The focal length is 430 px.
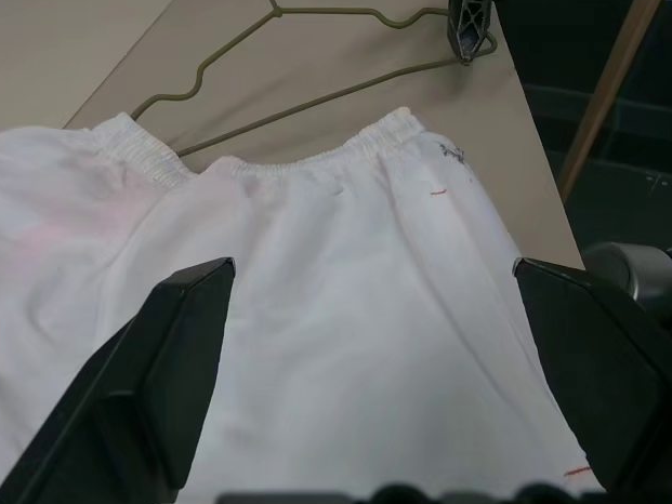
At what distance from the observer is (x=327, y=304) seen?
21.3cm

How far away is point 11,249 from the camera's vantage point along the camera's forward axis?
0.255m

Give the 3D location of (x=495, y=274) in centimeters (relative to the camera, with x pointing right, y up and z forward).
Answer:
(7.6, -1.1, 20.5)

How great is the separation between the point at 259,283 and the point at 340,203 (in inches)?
2.74

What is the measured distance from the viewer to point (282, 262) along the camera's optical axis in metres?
0.228

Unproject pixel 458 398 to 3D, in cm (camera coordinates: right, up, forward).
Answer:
(5.2, -6.2, 18.0)

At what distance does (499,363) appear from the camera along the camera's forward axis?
0.610ft

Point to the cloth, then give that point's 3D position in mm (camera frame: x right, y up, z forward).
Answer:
[312,293], at (-12, -21, 217)

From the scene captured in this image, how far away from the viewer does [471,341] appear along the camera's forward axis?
19.5 centimetres

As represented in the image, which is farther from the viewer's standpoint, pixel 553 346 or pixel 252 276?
pixel 252 276

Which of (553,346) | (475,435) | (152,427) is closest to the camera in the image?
(152,427)

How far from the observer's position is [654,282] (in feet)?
1.049

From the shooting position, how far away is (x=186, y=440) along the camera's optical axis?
7.3cm

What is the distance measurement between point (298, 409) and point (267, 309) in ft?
0.170

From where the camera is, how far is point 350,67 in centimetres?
38.6

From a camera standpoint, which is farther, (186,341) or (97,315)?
(97,315)

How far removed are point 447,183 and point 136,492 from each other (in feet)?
0.671

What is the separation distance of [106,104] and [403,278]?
1.071 ft
